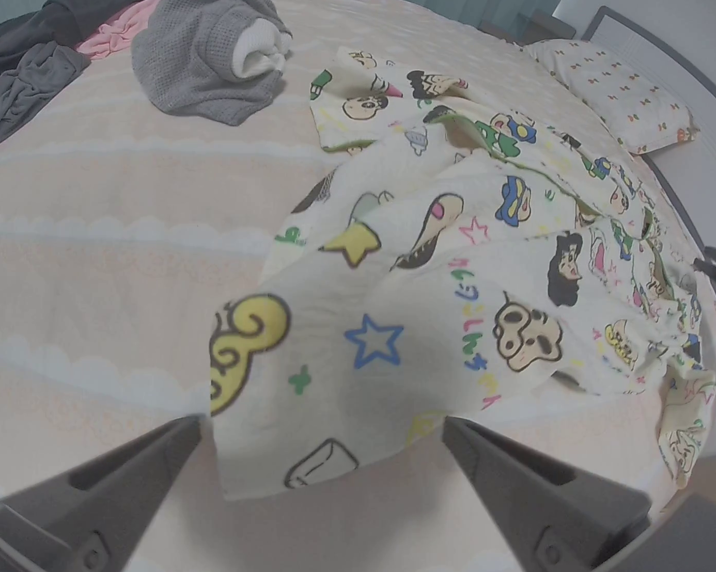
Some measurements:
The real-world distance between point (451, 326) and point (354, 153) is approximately 5.2in.
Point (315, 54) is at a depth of 9.8in.
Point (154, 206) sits 4.7in from the camera.
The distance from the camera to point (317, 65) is 9.2in.
